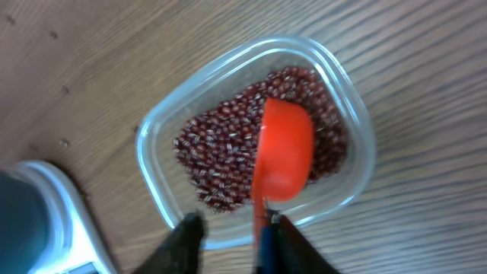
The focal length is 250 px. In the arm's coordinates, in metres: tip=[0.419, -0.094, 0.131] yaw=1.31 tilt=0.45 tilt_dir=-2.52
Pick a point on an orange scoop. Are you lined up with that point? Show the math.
Orange scoop: at (286, 143)
Spot straight below the gripper: (295, 153)
Gap right in the image: about 0.009 m (as if seen from straight overhead; perspective puts the point's pixel left of the landing spot)
Gap up in the image: about 0.025 m
Image right, in the arm's axes = (cos(yaw), sin(yaw)) = (cos(1.31), sin(1.31)) = (0.258, 0.966)
Image up, in the arm's axes = (-sin(yaw), cos(yaw)) = (-0.966, 0.258)
Move = gap right * image right + gap up * image up = 0.009 * (0.258, 0.966) + 0.025 * (-0.966, 0.258) = (-0.022, 0.015) m
New position = tip + move = (0.419, -0.094) + (-0.022, 0.015) = (0.397, -0.079) m
Length of the move = sqrt((-0.022)^2 + 0.015^2) = 0.027 m
Lined up (within 0.02 m)? 0.027 >= 0.02, so no
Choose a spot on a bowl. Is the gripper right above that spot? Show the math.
Bowl: at (240, 68)
Spot straight below the gripper: (295, 153)
Gap right in the image: about -0.028 m
Gap up in the image: about 0.068 m
Image right, in the arm's axes = (cos(yaw), sin(yaw)) = (cos(1.31), sin(1.31)) = (0.258, 0.966)
Image up, in the arm's axes = (-sin(yaw), cos(yaw)) = (-0.966, 0.258)
Move = gap right * image right + gap up * image up = -0.028 * (0.258, 0.966) + 0.068 * (-0.966, 0.258) = (-0.073, -0.010) m
New position = tip + move = (0.419, -0.094) + (-0.073, -0.010) = (0.346, -0.104) m
Length of the move = sqrt((-0.073)^2 + (-0.010)^2) = 0.074 m
Lined up (within 0.02 m)? 0.074 >= 0.02, so no
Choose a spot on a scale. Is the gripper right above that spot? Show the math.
Scale: at (74, 254)
Spot straight below the gripper: (295, 153)
Gap right in the image: about -0.277 m
Gap up in the image: about -0.156 m
Image right, in the arm's axes = (cos(yaw), sin(yaw)) = (cos(1.31), sin(1.31)) = (0.258, 0.966)
Image up, in the arm's axes = (-sin(yaw), cos(yaw)) = (-0.966, 0.258)
Move = gap right * image right + gap up * image up = -0.277 * (0.258, 0.966) + (-0.156) * (-0.966, 0.258) = (0.079, -0.308) m
New position = tip + move = (0.419, -0.094) + (0.079, -0.308) = (0.498, -0.402) m
Length of the move = sqrt(0.079^2 + (-0.308)^2) = 0.318 m
Lined up (within 0.02 m)? 0.318 >= 0.02, so no
